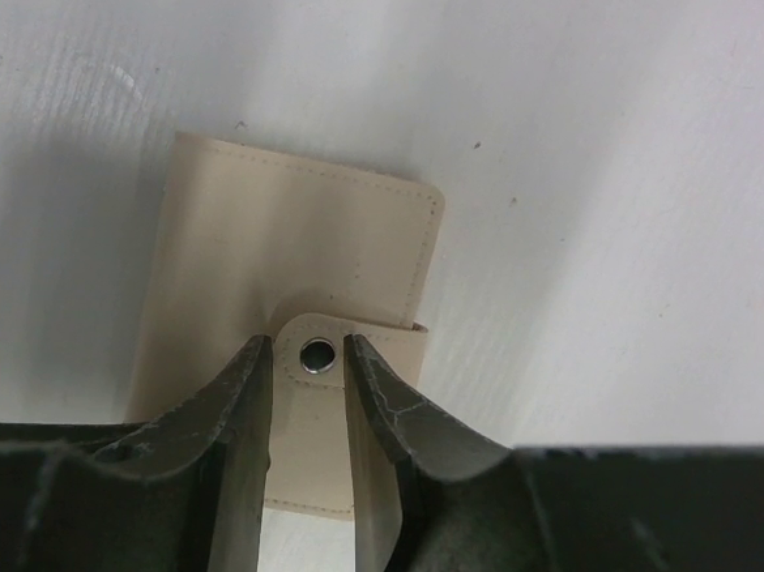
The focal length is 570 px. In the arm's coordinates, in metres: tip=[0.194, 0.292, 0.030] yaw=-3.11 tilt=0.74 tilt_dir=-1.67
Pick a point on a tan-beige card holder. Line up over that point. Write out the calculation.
Tan-beige card holder: at (297, 237)
Going straight down, the gripper lands at: (305, 342)
Offset right in the image ≈ -0.002 m
Offset up in the image ≈ 0.028 m
Image right, in the arm's axes = (cos(yaw), sin(yaw)) = (cos(-3.11), sin(-3.11)) = (-1.000, -0.032)
Image up, in the arm's axes = (-sin(yaw), cos(yaw)) = (0.032, -1.000)
Move = offset right × image right + offset up × image up = -0.002 × (-1.000, -0.032) + 0.028 × (0.032, -1.000) = (0.003, -0.028) m
Target = tip + move = (0.194, 0.292) + (0.003, -0.028) = (0.197, 0.264) m
Length of the move = √(0.003² + (-0.028)²) = 0.028 m
Lined up to begin with (within 0.02 m)? 0.028 ≥ 0.02, so no
